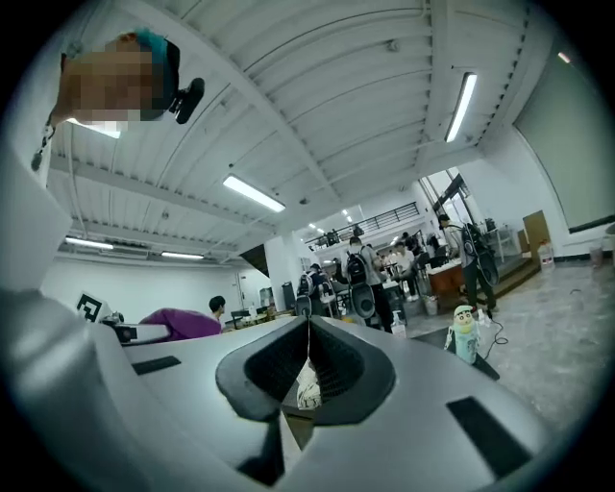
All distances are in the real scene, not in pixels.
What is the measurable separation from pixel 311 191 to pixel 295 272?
1.916 metres

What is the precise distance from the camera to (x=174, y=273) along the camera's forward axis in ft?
11.401

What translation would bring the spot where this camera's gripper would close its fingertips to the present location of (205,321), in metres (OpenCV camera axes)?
(-0.183, 0.087, 0.110)

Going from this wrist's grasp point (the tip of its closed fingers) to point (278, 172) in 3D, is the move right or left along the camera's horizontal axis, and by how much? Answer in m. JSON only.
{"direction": "left", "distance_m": 0.452}

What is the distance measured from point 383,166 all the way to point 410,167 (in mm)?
776

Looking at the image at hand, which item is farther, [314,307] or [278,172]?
[314,307]

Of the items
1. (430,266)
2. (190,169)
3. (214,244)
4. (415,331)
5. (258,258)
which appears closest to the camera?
(190,169)

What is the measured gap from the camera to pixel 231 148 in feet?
4.695

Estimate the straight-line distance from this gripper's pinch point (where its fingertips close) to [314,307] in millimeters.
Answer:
2664

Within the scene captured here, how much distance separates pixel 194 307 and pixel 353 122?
5862 millimetres

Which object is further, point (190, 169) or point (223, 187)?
point (223, 187)

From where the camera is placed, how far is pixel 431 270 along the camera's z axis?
2183 millimetres

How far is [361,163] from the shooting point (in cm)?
227.4

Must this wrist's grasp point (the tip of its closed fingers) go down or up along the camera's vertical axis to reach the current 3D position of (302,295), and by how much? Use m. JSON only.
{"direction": "down", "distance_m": 0.876}

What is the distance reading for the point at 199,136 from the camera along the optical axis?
1.128 meters

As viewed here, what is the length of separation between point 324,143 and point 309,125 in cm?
36.9

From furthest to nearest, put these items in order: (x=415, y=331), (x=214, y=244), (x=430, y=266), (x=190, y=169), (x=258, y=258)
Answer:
(x=258, y=258), (x=214, y=244), (x=430, y=266), (x=415, y=331), (x=190, y=169)

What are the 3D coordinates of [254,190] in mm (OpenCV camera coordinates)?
(-750, -765, 1885)

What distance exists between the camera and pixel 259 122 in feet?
4.066

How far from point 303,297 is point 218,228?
2.552 meters

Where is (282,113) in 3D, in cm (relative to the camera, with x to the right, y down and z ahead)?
(-27.3, -138.6, 120.4)

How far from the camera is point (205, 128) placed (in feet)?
3.507

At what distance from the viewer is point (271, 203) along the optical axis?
2.285 m

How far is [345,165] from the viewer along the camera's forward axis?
7.418 feet

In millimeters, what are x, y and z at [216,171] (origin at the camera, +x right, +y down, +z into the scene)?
(-1257, -1020, 1680)

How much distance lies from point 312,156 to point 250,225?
2.035m

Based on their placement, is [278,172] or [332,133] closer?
[332,133]
